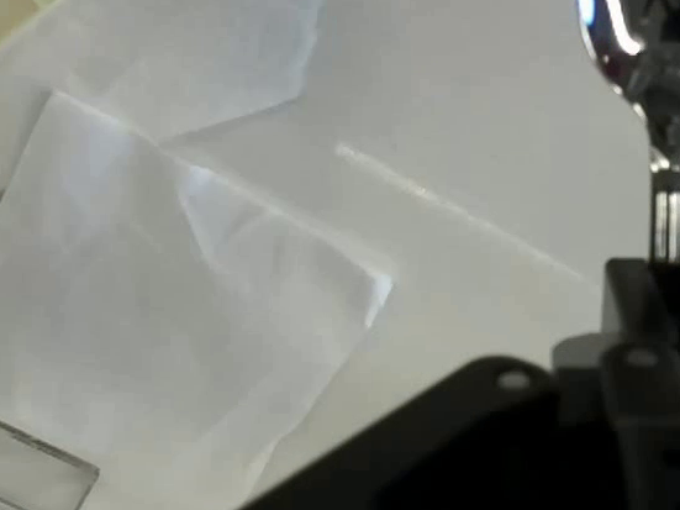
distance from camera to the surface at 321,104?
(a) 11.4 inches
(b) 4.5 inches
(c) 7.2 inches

(a)

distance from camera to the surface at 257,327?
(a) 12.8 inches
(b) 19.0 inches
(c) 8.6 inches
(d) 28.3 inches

(a)

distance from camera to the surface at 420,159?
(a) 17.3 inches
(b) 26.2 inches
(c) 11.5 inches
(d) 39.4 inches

(c)

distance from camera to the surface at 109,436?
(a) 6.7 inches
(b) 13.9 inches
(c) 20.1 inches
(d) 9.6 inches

(b)

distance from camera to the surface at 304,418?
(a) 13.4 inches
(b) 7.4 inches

(a)

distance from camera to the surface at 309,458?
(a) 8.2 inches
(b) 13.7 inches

(b)

